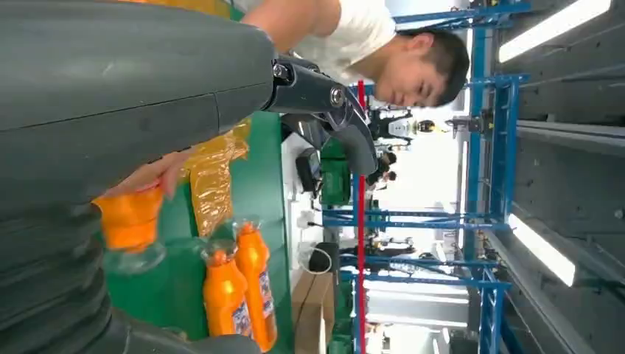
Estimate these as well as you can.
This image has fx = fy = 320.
Q: What's the spatial distance between the surface at x=137, y=241 and the surface at x=222, y=324? Roughly is fine.
A: around 11 inches
Q: What's the spatial distance between the surface at x=132, y=267 and the surface at x=455, y=24? Roughly is fine.
A: around 116 inches
Q: What's the spatial distance between the surface at x=309, y=327 and the surface at x=148, y=245? Roughly is fine.
A: around 31 inches
Q: Compute the depth of the surface at x=222, y=324 in camera coordinates. Roughly is fine.
A: around 21 inches
Q: Can you tell how far the surface at x=455, y=24 is from the camera? Roughly is fine.
A: around 102 inches
Q: nearer the camera? the surface at x=148, y=245 or the surface at x=309, y=327
A: the surface at x=148, y=245
Q: How far from the camera would you say the surface at x=137, y=241 is? Roughly is fine.
A: around 12 inches
Q: The surface at x=120, y=212: less than 20 inches from camera? (Y/N)
A: Y
